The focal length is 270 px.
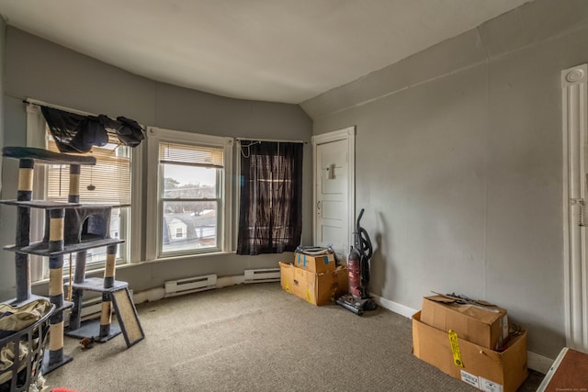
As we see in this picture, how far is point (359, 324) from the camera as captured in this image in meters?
2.67

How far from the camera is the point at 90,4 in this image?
1.93 metres

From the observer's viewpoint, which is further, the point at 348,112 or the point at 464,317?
the point at 348,112

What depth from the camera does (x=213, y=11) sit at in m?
1.99

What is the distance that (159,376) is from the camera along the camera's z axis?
1.88 m

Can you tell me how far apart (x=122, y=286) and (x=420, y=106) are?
3323 mm

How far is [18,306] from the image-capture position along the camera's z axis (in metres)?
1.71

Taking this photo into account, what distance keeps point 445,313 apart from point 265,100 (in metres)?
3.31

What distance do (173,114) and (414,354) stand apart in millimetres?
3565

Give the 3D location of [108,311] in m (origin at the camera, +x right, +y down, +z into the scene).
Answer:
(-1.62, 1.01, 2.35)

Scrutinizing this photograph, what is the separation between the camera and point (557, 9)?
1.80 metres

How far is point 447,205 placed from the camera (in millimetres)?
2529

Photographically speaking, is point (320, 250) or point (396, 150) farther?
point (320, 250)

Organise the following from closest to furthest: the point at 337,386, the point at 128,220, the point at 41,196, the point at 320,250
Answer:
the point at 337,386
the point at 41,196
the point at 128,220
the point at 320,250

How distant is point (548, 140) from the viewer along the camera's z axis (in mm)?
1961

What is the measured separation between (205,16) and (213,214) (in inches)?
92.5

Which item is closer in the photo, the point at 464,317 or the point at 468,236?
the point at 464,317

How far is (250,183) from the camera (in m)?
3.78

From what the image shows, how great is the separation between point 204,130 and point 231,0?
1.92m

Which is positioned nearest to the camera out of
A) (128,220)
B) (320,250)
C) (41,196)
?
(41,196)

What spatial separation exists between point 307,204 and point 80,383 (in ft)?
9.90

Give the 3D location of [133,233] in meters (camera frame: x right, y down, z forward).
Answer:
(-1.82, 0.43, 3.05)

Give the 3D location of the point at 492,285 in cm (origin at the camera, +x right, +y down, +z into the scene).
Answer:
(165, 74, 223)
